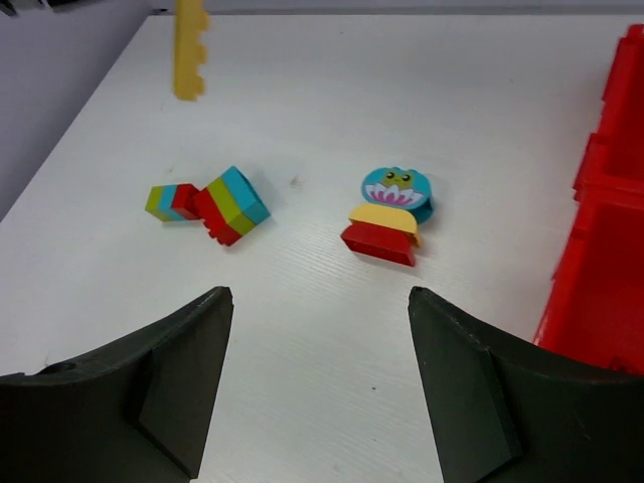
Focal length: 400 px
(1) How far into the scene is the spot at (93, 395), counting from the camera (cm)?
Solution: Measured from the camera, the spot at (93, 395) is 6.2 cm away.
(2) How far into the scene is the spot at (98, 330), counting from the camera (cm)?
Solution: Measured from the camera, the spot at (98, 330) is 44.6 cm away.
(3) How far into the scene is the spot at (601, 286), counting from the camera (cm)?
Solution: Measured from the camera, the spot at (601, 286) is 28.7 cm away.
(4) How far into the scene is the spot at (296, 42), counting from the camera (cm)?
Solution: Measured from the camera, the spot at (296, 42) is 53.8 cm away.
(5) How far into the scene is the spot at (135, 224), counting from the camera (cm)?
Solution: Measured from the camera, the spot at (135, 224) is 49.8 cm away.
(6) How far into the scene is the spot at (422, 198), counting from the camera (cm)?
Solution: Measured from the camera, the spot at (422, 198) is 33.6 cm away.
